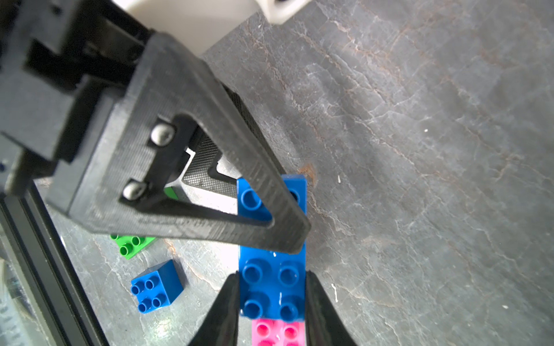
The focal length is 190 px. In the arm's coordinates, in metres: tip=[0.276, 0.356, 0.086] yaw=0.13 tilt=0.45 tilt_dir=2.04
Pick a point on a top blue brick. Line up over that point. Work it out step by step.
Top blue brick: pixel (271, 287)
Spot straight below the gripper: (273, 283)
Error right in the image ≈ 0.000 m
Error up in the image ≈ 0.002 m
Image right, in the arm's axes = (cos(yaw), sin(yaw)) = (cos(0.13), sin(0.13)) = (0.992, 0.130)
Image up, in the arm's axes = (-sin(yaw), cos(yaw)) = (-0.130, 0.992)
Move = error right × image right + error up × image up = 0.000 × (0.992, 0.130) + 0.002 × (-0.130, 0.992) = (0.000, 0.002) m
Goal = tip + move = (0.276, 0.356) + (0.000, 0.002) = (0.276, 0.358) m
Distance to move = √(0.000² + 0.002²) = 0.002 m
Lined up to begin with (within 0.02 m)? 0.002 < 0.02, so yes
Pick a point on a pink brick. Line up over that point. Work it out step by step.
Pink brick: pixel (277, 332)
Spot straight below the gripper: (273, 283)
Error right in the image ≈ 0.002 m
Error up in the image ≈ -0.020 m
Image right, in the arm's axes = (cos(yaw), sin(yaw)) = (cos(0.13), sin(0.13)) = (0.992, 0.130)
Image up, in the arm's axes = (-sin(yaw), cos(yaw)) = (-0.130, 0.992)
Move = error right × image right + error up × image up = 0.002 × (0.992, 0.130) + (-0.020) × (-0.130, 0.992) = (0.005, -0.020) m
Goal = tip + move = (0.276, 0.356) + (0.005, -0.020) = (0.281, 0.336) m
Distance to move = √(0.005² + (-0.020)²) = 0.021 m
Lined up to begin with (within 0.02 m)? 0.021 ≥ 0.02, so no
